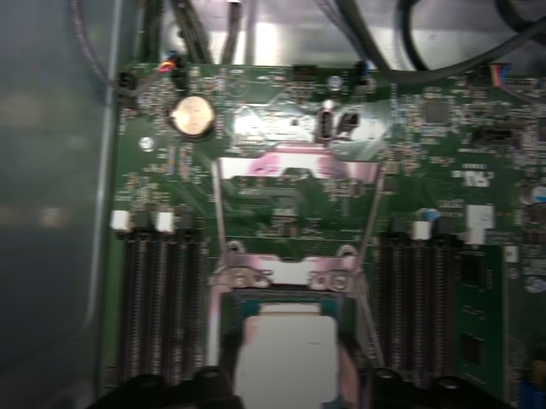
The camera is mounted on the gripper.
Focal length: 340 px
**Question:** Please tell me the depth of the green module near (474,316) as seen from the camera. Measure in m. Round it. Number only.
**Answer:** 0.14

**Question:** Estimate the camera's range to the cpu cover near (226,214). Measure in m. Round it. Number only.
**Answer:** 0.17

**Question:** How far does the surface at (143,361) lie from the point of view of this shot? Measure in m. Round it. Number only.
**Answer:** 0.16

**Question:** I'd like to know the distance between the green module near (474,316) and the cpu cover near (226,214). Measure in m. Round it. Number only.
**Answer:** 0.12

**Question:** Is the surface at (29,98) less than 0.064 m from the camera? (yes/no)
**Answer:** no

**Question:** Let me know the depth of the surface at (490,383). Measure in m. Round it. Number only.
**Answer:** 0.13

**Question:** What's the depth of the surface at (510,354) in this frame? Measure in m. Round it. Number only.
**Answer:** 0.16

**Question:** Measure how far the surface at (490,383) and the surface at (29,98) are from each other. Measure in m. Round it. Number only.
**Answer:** 0.20

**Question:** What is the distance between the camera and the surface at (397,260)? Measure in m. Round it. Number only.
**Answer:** 0.16

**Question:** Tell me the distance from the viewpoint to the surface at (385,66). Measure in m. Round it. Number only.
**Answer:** 0.15

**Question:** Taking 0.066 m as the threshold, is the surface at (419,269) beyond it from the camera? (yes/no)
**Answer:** yes

